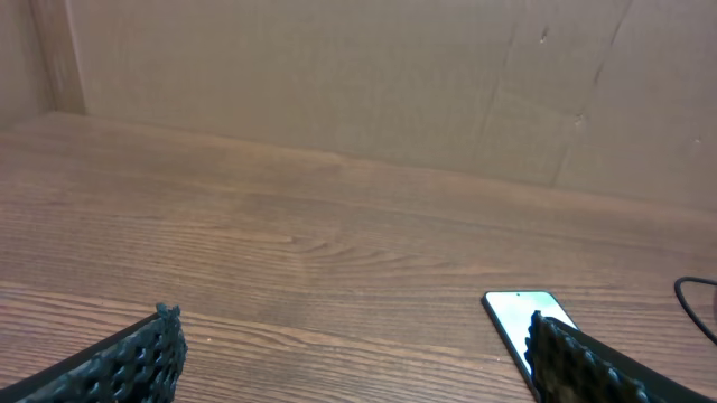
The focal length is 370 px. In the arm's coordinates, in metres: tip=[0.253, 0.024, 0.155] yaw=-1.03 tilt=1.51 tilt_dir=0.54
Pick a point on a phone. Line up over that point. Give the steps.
Phone: pixel (511, 306)
Where the gripper would land: below the image
Offset right in the image ≈ 0.168 m
Offset up in the image ≈ 0.183 m
Image right, in the arm's axes = (cos(yaw), sin(yaw)) = (cos(-1.03), sin(-1.03)) = (0.515, -0.857)
Image up, in the arm's axes = (-sin(yaw), cos(yaw)) = (0.857, 0.515)
Move = offset right × image right + offset up × image up = 0.168 × (0.515, -0.857) + 0.183 × (0.857, 0.515) = (0.243, -0.050) m
Goal = tip + move = (0.253, 0.024) + (0.243, -0.050) = (0.496, -0.026) m
Distance to move = √(0.243² + (-0.050)²) = 0.248 m
Lined up before the move (within 0.02 m)? 0.248 ≥ 0.02, so no
